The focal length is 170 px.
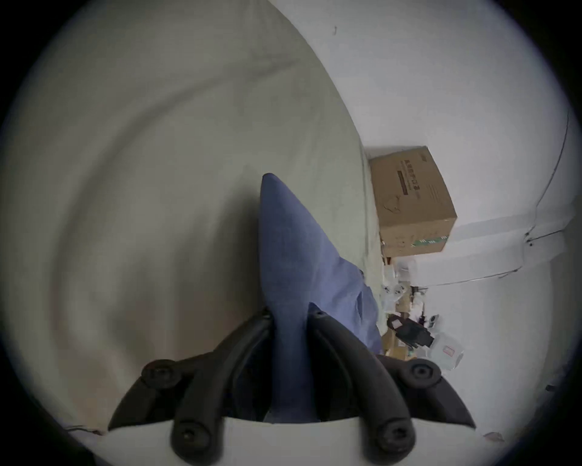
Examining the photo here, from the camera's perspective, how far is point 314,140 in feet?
0.886

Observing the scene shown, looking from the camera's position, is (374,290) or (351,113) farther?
(351,113)

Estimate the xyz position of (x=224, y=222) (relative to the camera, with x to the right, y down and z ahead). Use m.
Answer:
(-0.047, -0.008, 0.115)

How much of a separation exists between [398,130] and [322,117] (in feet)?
3.103

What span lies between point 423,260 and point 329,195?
7.233 ft

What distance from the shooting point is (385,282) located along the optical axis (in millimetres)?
857

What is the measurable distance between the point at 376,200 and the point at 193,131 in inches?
43.61

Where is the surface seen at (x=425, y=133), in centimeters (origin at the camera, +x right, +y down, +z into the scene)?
(93.6, -69.9, 82.5)

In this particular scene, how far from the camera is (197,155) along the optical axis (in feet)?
0.320

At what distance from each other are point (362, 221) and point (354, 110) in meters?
0.825

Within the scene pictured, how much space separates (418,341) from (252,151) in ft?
1.378

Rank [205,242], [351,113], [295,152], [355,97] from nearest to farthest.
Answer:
[205,242] → [295,152] → [355,97] → [351,113]

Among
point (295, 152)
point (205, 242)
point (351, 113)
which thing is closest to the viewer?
point (205, 242)

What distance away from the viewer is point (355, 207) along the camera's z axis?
0.443 metres

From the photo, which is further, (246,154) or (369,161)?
(369,161)

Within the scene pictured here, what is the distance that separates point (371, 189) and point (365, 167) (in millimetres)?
134

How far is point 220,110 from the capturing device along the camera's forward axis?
0.114m

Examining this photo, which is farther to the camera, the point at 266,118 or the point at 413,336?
the point at 413,336

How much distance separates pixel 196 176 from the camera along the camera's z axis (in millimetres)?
98

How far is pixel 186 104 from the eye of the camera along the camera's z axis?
3.43 inches

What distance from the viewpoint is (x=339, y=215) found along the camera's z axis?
316 millimetres

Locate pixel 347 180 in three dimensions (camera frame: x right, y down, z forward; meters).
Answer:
(0.144, -0.137, 0.417)

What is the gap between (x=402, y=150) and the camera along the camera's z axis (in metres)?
1.022
